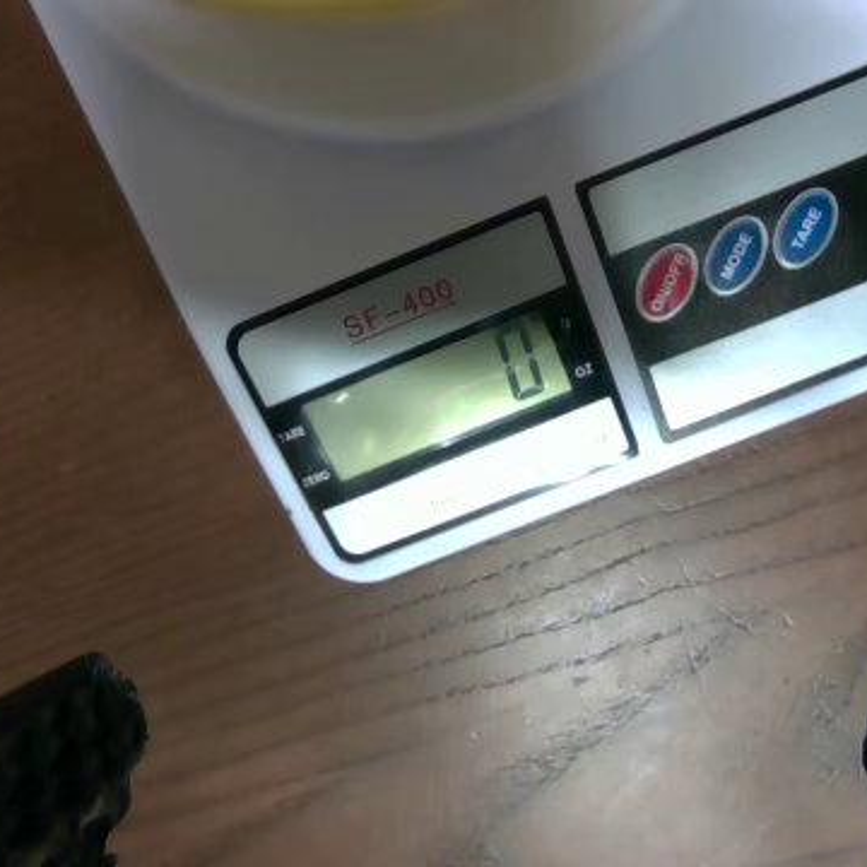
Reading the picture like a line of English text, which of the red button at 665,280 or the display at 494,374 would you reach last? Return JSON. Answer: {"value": "the red button"}
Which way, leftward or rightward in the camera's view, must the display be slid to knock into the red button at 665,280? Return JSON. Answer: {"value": "rightward"}
